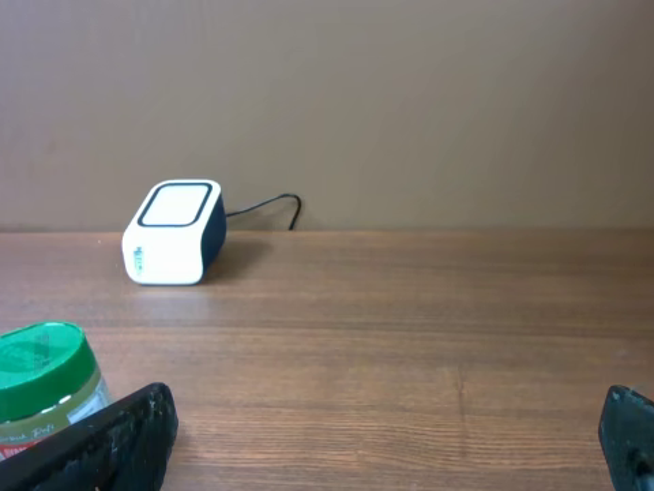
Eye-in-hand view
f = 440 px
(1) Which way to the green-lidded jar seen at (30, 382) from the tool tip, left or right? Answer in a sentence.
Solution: The lateral correction needed for the green-lidded jar seen at (30, 382) is to the left.
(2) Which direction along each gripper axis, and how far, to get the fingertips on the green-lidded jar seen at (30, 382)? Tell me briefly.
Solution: Go 20.5 cm left, 10.4 cm down and 12.1 cm forward.
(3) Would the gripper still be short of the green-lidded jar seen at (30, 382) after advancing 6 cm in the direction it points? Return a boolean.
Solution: True
